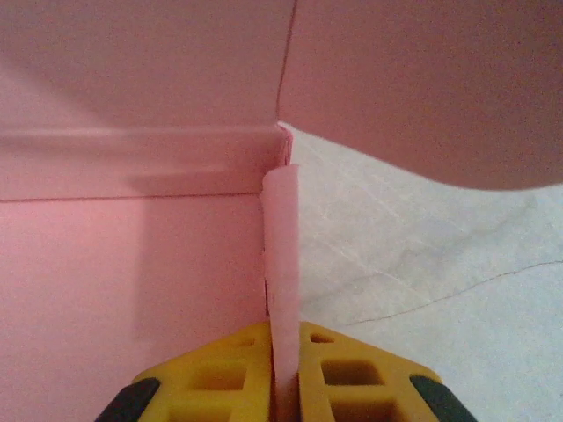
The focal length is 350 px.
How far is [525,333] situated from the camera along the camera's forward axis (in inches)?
4.50

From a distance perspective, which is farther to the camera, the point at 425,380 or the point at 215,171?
the point at 215,171

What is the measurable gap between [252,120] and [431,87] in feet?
0.199

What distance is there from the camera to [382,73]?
0.113m

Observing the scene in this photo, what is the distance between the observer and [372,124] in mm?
112

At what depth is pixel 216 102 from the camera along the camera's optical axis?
0.106 metres

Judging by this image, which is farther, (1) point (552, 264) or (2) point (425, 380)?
(1) point (552, 264)

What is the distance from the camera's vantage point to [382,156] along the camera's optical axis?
113 mm

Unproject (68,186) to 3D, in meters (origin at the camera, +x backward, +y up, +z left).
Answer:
(-0.108, 0.008, 0.066)

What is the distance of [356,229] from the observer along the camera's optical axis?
0.110 meters

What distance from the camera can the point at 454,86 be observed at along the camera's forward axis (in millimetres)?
114

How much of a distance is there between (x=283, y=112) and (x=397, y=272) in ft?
0.204

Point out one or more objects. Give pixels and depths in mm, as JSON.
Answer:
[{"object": "paper box", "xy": [133, 281], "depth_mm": 109}]

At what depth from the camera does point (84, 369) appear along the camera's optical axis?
10.6 cm

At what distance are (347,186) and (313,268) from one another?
28 millimetres

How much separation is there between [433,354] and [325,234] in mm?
52

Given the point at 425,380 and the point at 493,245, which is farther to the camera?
the point at 493,245

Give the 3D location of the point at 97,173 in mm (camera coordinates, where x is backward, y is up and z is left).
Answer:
(-106, 12, 56)
